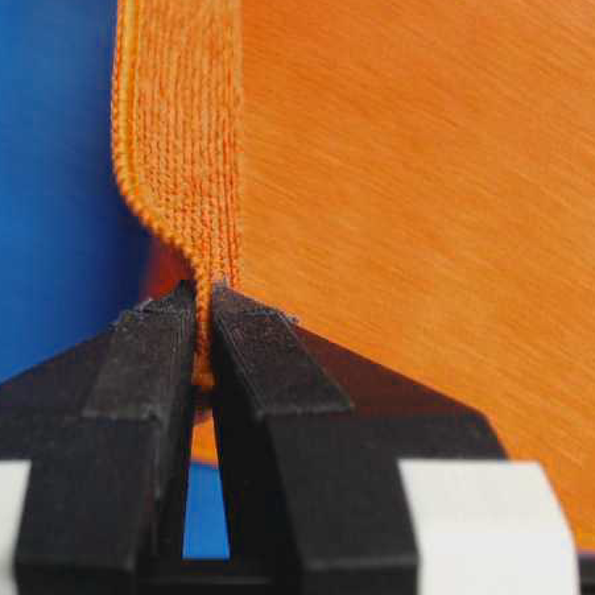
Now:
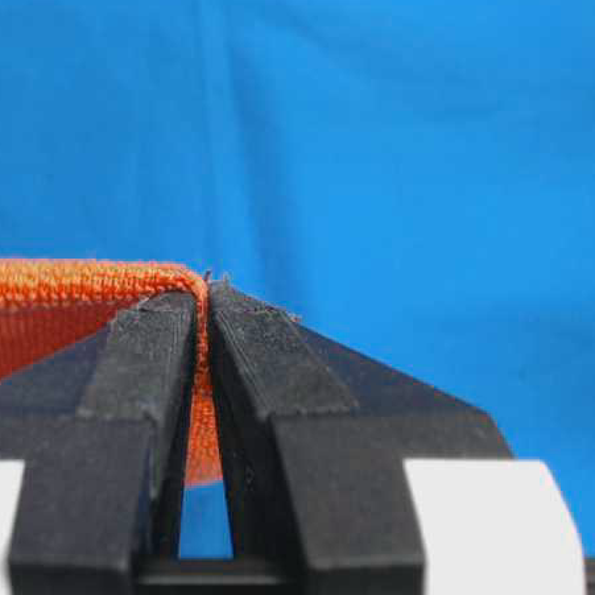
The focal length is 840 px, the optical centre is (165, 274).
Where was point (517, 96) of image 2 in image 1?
out of view
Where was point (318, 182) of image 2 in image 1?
out of view
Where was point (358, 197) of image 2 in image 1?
out of view
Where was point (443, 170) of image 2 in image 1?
out of view
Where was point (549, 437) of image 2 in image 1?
out of view
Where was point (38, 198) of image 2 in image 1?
out of view
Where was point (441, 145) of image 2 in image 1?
out of view
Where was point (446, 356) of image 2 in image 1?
out of view
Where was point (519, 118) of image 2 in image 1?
out of view
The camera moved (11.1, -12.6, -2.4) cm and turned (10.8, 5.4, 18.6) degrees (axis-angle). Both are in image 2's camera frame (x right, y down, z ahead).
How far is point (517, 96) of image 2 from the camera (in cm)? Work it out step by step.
In image 1: out of view, so can't triangulate
Estimated depth ≈ 36.0 cm
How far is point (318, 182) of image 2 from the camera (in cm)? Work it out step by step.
In image 1: out of view, so can't triangulate
Estimated depth ≈ 33.9 cm
